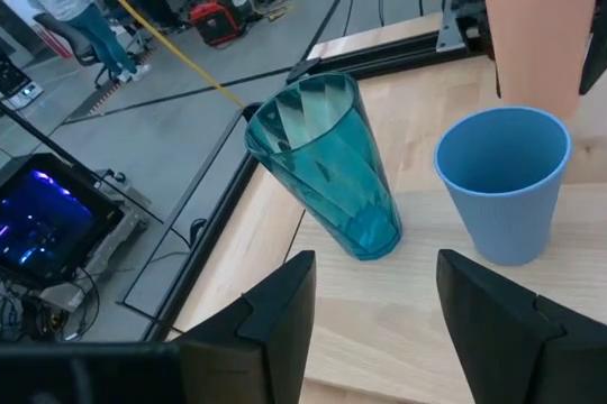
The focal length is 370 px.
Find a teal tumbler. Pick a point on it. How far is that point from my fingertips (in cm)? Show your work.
Where the fingertips would meet: at (378, 269), depth ≈ 11.0 cm
Teal tumbler: at (325, 172), depth ≈ 25.0 cm
Ahead = object depth − fingertip depth = 25.0 − 11.0 = 14.0 cm
Right of the fingertips ≈ -2.3 cm
Down from the fingertips ≈ -4.2 cm
Distance = √(ahead² + right² + down²) = √(14.0² + (-2.3)² + (-4.2)²) = 14.8 cm
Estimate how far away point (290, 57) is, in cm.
305.8
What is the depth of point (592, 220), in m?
0.287
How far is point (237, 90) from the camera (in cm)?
305.2
